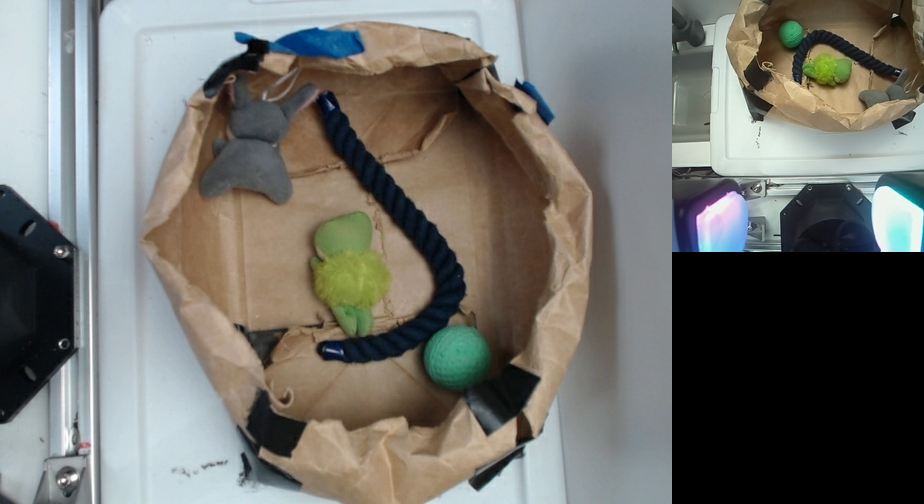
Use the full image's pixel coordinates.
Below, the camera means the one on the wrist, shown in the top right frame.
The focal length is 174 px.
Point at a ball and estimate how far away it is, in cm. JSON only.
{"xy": [791, 33], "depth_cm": 26.4}
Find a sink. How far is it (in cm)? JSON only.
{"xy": [676, 99], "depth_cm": 37.0}
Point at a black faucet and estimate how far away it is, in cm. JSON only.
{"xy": [676, 31], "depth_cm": 29.0}
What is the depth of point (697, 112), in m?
0.368
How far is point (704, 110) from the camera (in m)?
0.368
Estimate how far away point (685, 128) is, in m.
0.361
